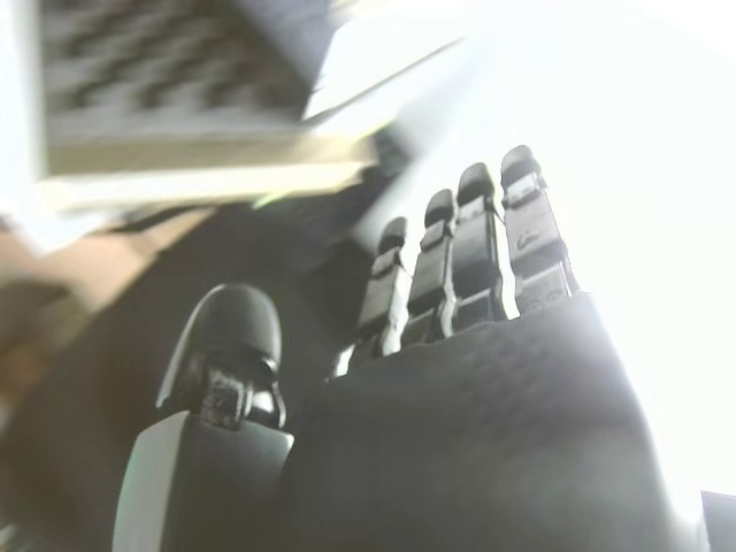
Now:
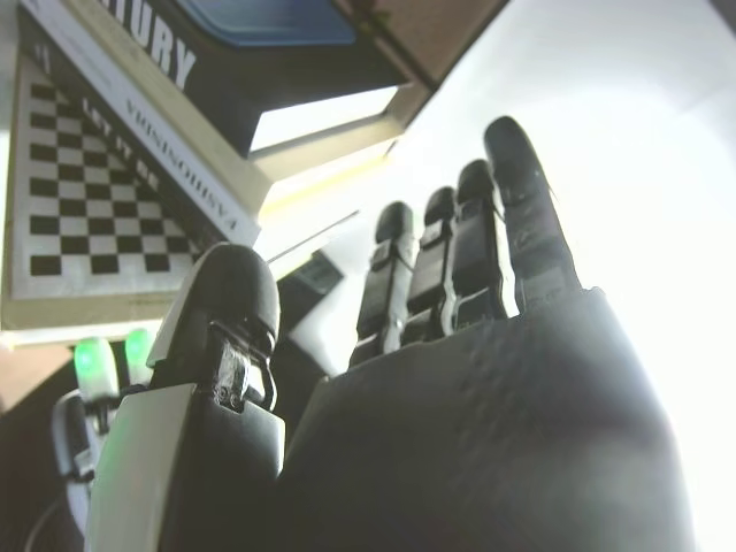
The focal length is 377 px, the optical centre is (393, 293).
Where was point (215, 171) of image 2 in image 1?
out of view
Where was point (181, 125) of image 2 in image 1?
out of view
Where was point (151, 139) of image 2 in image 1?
out of view
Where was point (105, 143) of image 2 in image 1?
out of view
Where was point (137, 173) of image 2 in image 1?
out of view
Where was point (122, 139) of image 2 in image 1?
out of view
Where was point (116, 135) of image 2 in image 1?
out of view
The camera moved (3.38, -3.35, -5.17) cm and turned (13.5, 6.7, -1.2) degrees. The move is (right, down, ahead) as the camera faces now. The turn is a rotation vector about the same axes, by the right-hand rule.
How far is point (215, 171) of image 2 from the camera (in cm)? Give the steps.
In image 1: out of view, so can't triangulate
Estimated depth ≈ 23.9 cm
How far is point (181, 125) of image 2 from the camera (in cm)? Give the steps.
In image 1: out of view, so can't triangulate
Estimated depth ≈ 23.6 cm
